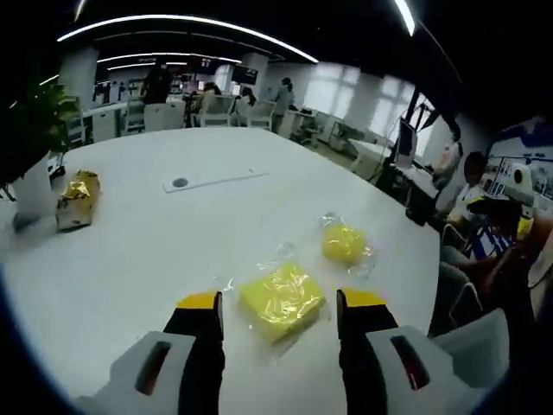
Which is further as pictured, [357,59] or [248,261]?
[357,59]

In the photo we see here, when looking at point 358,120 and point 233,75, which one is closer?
point 233,75

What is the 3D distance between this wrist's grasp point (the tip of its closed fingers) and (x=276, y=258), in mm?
168

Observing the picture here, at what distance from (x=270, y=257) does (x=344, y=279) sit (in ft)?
0.433

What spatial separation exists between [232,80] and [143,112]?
1.817 meters

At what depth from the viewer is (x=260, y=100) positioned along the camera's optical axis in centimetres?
266.2

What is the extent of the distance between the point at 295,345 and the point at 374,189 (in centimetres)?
68.5

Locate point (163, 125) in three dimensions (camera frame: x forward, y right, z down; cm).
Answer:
(212.6, -173.6, -122.2)

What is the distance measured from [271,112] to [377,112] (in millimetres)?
2805

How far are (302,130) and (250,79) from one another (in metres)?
1.952

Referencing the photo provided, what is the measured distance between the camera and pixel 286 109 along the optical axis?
11.088 ft

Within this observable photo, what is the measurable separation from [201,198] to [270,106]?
302.0 cm

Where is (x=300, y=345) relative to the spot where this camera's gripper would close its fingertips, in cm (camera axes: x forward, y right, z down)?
(5.2, 2.7, 11.8)

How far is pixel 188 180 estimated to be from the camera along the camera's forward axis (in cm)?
41.5

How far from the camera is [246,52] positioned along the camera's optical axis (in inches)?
179.35

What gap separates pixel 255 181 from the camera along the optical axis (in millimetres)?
491

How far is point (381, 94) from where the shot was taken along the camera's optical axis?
11.394 feet

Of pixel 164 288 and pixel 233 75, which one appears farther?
pixel 233 75

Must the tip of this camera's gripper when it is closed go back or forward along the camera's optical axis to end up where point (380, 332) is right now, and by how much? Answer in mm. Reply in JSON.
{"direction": "back", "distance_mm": 73}

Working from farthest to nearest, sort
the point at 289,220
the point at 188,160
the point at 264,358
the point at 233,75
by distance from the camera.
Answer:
1. the point at 233,75
2. the point at 188,160
3. the point at 289,220
4. the point at 264,358

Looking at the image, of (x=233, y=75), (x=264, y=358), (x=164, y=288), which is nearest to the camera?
(x=264, y=358)

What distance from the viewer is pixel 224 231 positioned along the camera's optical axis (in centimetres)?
31.0

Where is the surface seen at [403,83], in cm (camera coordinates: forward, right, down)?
(295.9, 308.7, -309.5)

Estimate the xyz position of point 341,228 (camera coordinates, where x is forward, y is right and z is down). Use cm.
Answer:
(33.1, 11.7, 4.0)

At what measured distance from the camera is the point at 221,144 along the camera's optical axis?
2.265 ft

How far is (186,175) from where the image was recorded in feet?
1.420

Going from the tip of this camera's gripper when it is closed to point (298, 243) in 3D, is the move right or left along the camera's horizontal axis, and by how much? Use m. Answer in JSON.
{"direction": "right", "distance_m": 0.036}
